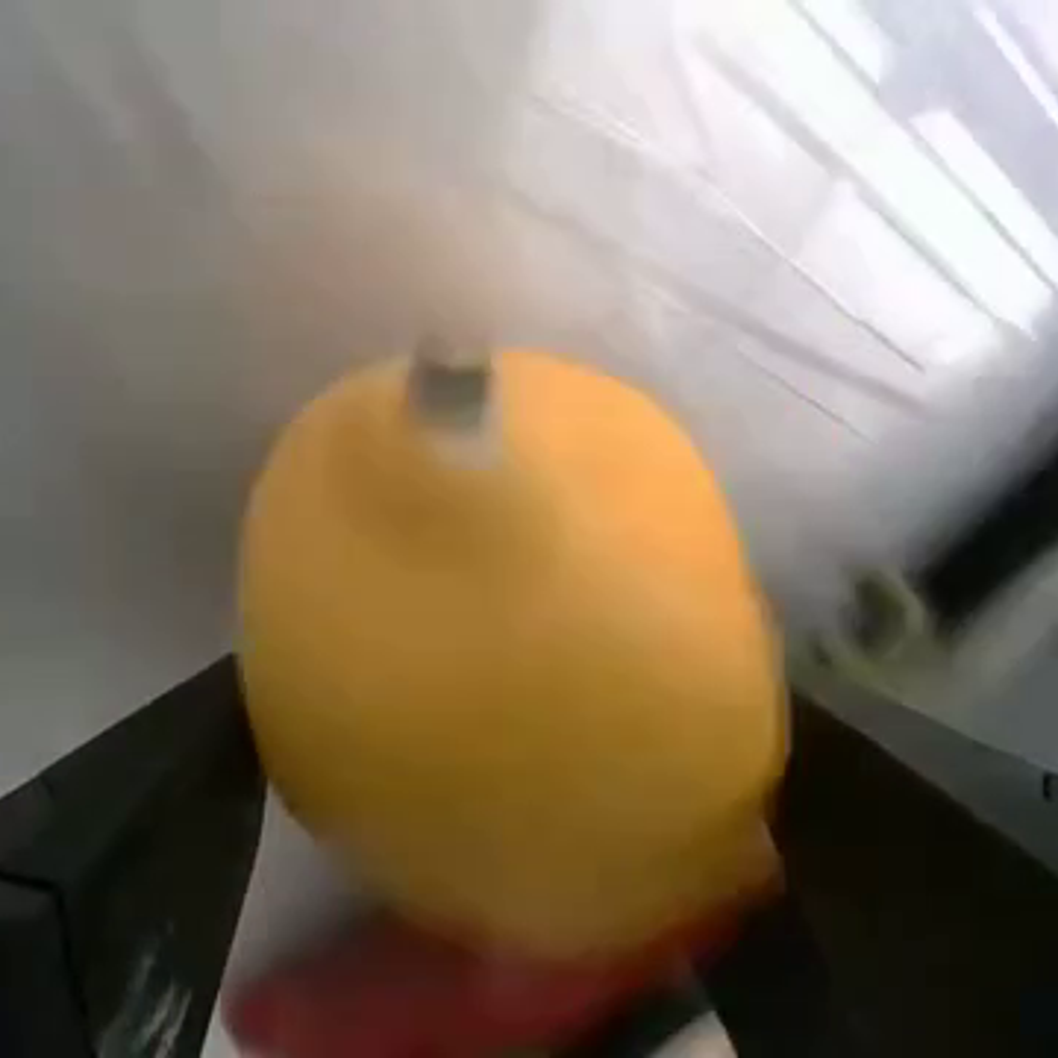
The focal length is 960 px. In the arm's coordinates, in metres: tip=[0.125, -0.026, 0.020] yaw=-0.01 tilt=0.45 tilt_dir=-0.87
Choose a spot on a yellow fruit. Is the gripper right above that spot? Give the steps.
Yellow fruit: at (512, 648)
Spot straight below the gripper: (437, 552)
Gap right in the picture ≈ -0.008 m (measured in the arm's xy plane; from this camera angle, the point appears right of the landing spot)
Gap up in the picture ≈ 0.027 m (measured in the arm's xy plane; from this camera angle, the point appears below the landing spot)
Picture right, in the arm's axes = (cos(yaw), sin(yaw)) = (cos(-0.01), sin(-0.01)) = (1.000, -0.010)
Picture up, in the arm's axes = (-sin(yaw), cos(yaw)) = (0.010, 1.000)
Move = gap right × picture right + gap up × picture up = -0.008 × (1.000, -0.010) + 0.027 × (0.010, 1.000) = (-0.008, 0.027) m
New position = tip + move = (0.125, -0.026) + (-0.008, 0.027) = (0.117, 0.001) m
Length of the move = √((-0.008)² + 0.027²) = 0.028 m
Lined up (within 0.02 m)? 0.028 ≥ 0.02, so no
